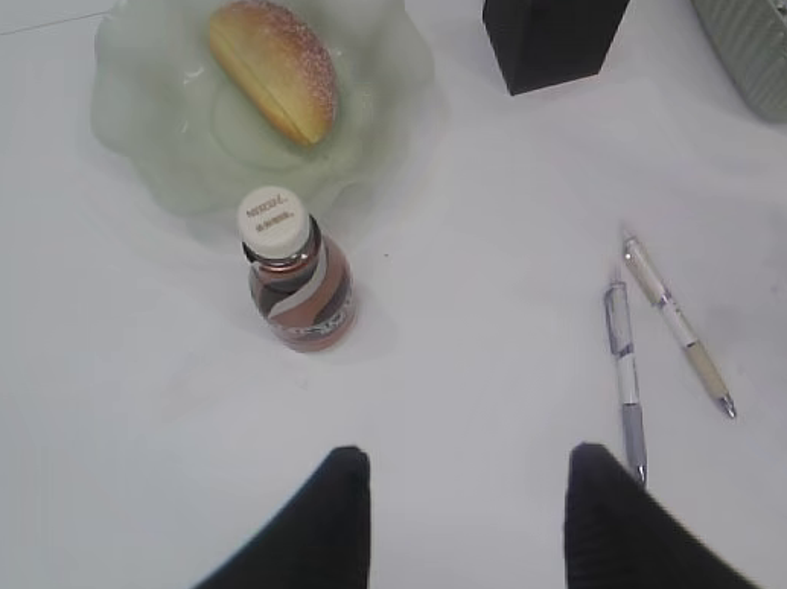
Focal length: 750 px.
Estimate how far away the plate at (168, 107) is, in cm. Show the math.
Physical size: about 21.3 cm
Opposite edges: (95, 88), (426, 88)
Size in the image = 426 - 95 = 331 px
Distance from the camera = focal length * physical size / size in the image = 750 * 21.3 / 331 = 48.3 cm
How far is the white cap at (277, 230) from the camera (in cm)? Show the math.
Physical size: about 3.3 cm
Opposite edges: (252, 192), (292, 252)
Size in the image = sqrt((292 - 252)^2 + (252 - 192)^2) = 72 px
Distance from the camera = focal length * physical size / size in the image = 750 * 3.3 / 72 = 34.4 cm
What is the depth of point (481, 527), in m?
0.47
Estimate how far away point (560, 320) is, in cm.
51.0
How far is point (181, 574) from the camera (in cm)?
45.1
